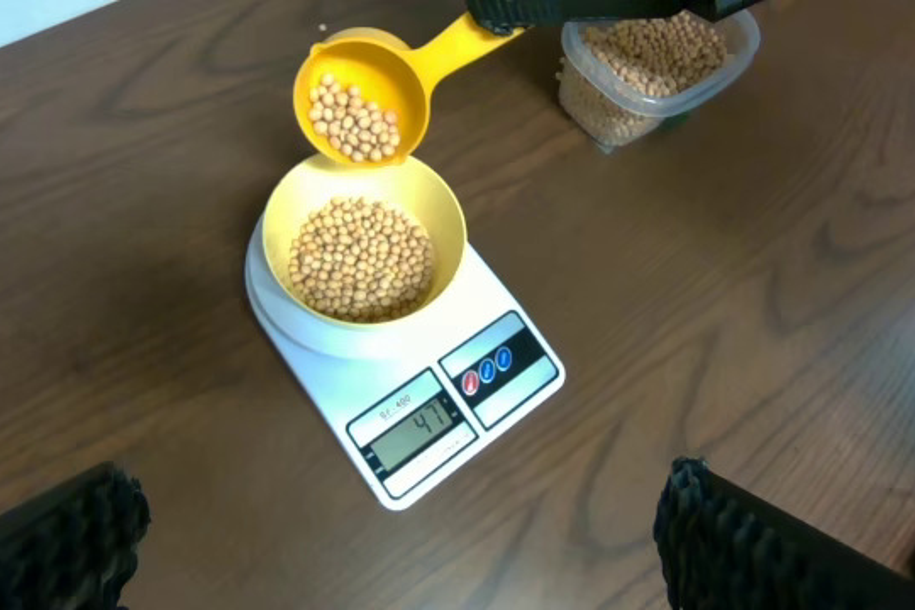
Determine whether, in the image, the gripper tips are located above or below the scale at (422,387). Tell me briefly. In the image, the gripper tips are below the scale at (422,387).
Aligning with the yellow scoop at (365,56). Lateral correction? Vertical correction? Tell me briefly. Shift it 0.02 m to the left and 0.06 m up.
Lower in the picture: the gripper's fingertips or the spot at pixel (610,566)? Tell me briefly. The spot at pixel (610,566) is lower in the picture.
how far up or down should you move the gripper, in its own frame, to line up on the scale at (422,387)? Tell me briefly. It's 0.13 m down in the gripper's frame.
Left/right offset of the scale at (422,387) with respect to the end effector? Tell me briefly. 0.01 m to the right, approximately.
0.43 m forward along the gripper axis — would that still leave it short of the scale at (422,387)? No
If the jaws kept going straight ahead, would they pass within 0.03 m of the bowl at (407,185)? Yes
